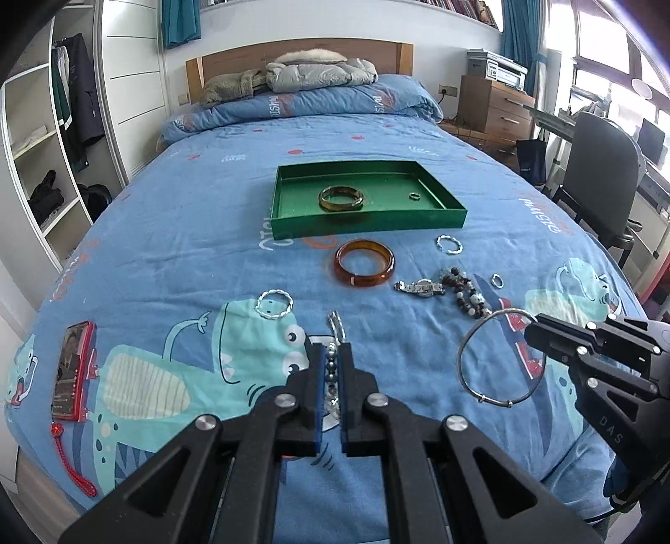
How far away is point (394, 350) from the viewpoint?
24.3cm

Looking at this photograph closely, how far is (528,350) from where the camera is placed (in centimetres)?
22.4

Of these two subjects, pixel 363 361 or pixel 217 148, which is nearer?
pixel 363 361

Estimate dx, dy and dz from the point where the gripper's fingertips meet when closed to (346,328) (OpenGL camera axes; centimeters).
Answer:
(1.6, -1.3, -13.0)

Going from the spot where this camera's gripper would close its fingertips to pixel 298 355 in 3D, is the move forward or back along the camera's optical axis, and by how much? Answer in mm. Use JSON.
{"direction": "forward", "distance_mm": 111}

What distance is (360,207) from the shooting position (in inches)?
15.95

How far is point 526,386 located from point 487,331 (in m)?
0.080

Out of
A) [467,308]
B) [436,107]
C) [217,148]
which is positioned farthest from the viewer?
[436,107]

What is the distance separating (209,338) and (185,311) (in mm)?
55

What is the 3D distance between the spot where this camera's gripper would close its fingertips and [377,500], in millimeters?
147

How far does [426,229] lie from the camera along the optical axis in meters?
0.367

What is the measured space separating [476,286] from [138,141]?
5.748 feet

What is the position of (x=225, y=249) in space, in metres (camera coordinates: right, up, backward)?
(-0.151, 0.047, -0.345)

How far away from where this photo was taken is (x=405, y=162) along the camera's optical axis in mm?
501

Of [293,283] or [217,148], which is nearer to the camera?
[293,283]

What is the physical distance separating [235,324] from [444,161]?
678 millimetres

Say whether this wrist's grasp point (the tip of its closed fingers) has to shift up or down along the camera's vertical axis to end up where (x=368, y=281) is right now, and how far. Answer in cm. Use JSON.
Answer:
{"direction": "up", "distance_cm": 3.5}

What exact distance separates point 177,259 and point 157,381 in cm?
19.1

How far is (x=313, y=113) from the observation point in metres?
1.097

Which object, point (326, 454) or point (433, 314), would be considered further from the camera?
point (433, 314)

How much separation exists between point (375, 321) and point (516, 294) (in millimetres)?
199

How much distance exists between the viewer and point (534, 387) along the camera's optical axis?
0.194 metres

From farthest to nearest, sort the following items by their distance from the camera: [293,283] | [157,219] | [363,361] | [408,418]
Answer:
[157,219] → [293,283] → [363,361] → [408,418]

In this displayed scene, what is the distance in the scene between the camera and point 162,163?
749mm

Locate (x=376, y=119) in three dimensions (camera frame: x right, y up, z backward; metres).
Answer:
(0.213, 0.774, -1.039)

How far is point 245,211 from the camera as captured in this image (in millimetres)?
415

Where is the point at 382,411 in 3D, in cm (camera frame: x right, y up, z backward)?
(1.5, -3.8, -6.7)
